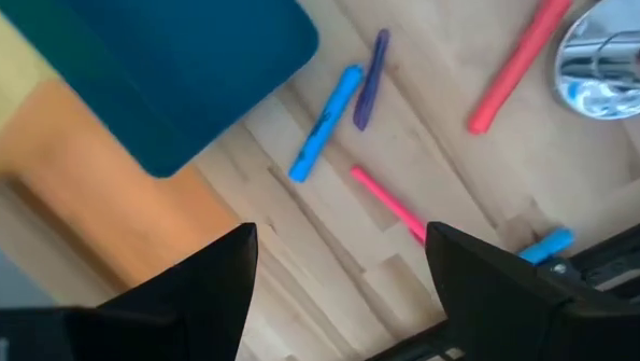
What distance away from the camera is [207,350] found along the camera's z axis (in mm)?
67

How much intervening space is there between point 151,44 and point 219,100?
82 millimetres

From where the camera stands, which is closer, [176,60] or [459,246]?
[459,246]

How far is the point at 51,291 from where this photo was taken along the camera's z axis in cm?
35.1

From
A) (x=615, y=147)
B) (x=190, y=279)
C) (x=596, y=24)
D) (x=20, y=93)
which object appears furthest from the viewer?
(x=20, y=93)

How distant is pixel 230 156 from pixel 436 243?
28.5cm

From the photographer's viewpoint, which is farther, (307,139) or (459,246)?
(307,139)

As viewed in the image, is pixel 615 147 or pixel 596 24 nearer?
pixel 596 24

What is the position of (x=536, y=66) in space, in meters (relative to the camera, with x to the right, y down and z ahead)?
(0.185, -0.098, 0.299)

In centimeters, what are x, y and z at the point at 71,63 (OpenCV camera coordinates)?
(-21.1, -9.9, 28.8)

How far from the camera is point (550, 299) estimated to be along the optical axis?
0.062 metres

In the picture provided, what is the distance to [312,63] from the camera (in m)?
0.316

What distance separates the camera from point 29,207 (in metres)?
0.375

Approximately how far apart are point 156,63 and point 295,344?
0.351m

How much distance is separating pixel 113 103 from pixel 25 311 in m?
0.319

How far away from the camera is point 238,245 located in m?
0.086

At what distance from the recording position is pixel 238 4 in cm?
30.6

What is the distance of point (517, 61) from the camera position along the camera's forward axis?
0.286m

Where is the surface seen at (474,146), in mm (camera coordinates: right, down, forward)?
(144, -32, 326)

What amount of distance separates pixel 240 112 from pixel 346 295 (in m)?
0.232

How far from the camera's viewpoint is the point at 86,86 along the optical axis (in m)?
0.288

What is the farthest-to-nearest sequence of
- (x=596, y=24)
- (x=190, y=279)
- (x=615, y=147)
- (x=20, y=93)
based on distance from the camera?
1. (x=20, y=93)
2. (x=615, y=147)
3. (x=596, y=24)
4. (x=190, y=279)

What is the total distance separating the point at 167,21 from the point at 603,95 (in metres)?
0.384
